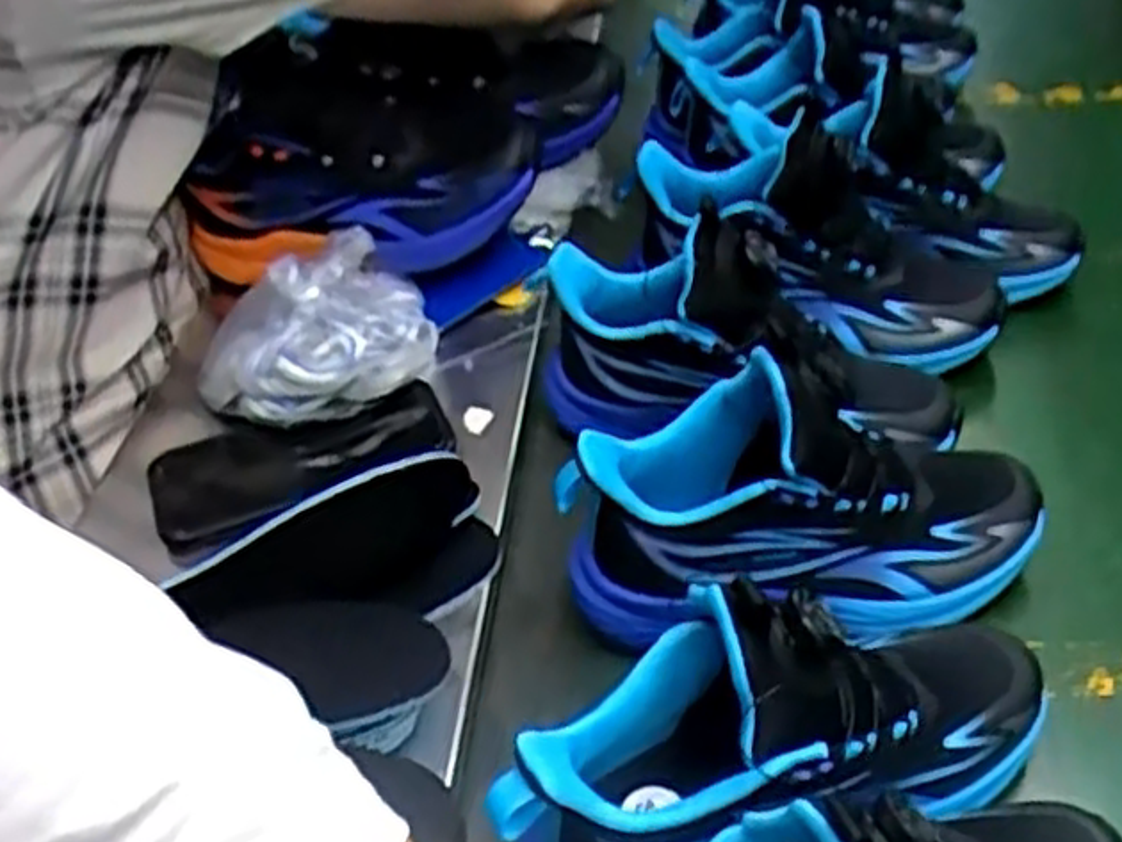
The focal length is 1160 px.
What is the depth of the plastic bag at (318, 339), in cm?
67.2
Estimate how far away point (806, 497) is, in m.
0.505
